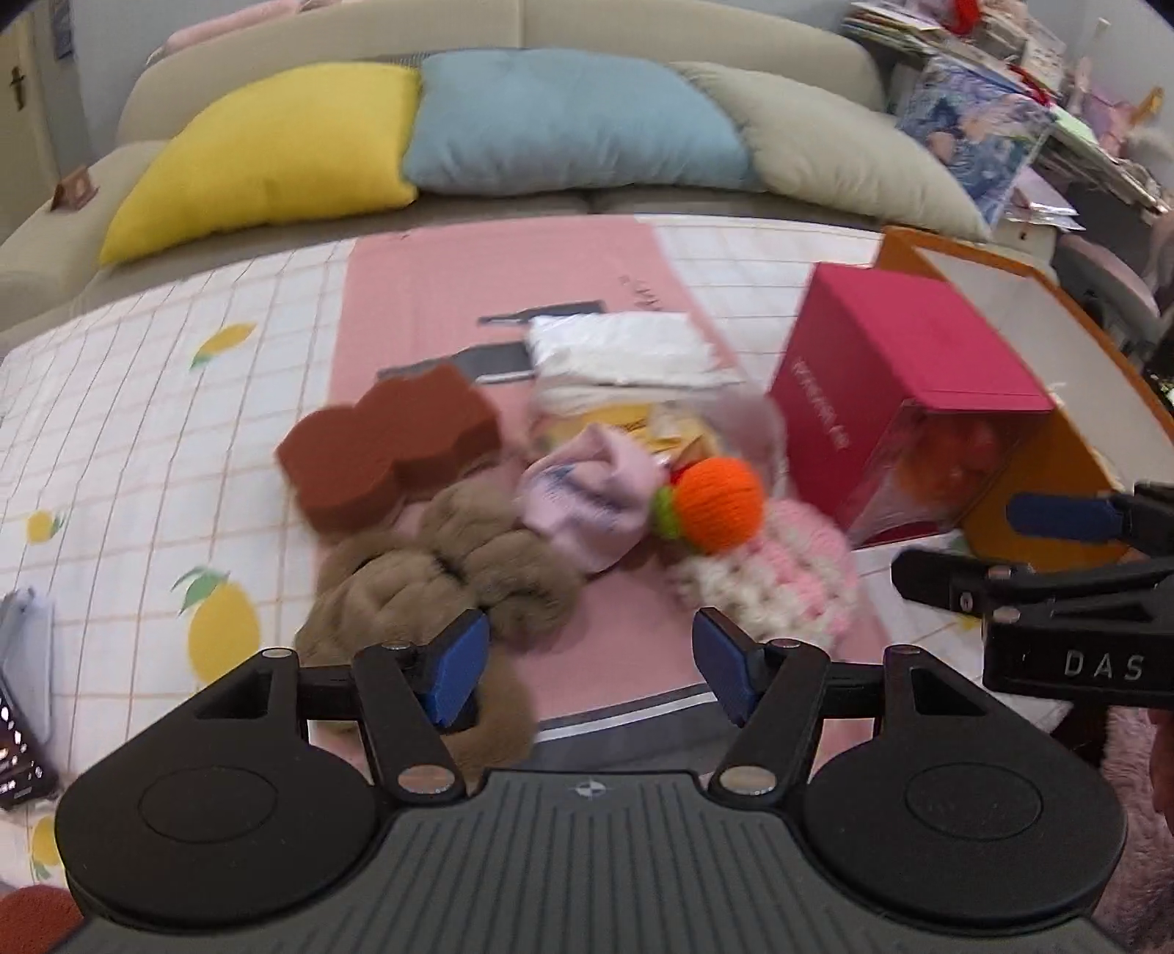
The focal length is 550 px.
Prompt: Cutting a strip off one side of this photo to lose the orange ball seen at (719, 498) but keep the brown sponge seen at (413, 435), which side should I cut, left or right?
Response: Right

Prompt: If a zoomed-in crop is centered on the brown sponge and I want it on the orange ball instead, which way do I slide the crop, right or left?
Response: Right

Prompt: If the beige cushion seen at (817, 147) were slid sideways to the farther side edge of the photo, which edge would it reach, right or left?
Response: Left

